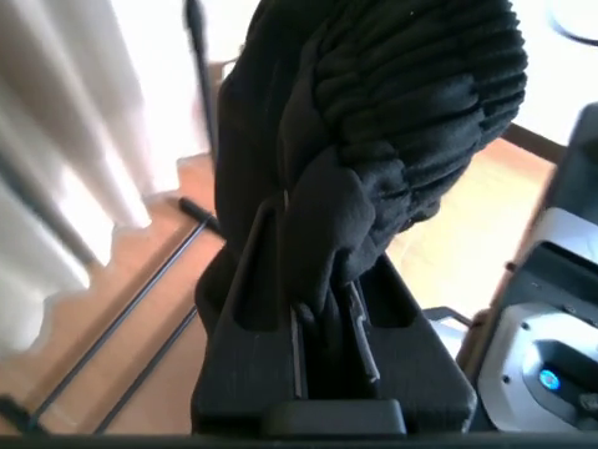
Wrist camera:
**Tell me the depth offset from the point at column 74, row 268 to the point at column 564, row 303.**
Something like -0.66 m.

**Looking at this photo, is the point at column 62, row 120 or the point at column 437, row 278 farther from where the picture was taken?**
The point at column 437, row 278.

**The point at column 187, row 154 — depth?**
1.47 m, roughly.

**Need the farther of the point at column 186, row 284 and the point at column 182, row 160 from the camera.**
The point at column 182, row 160 is farther.

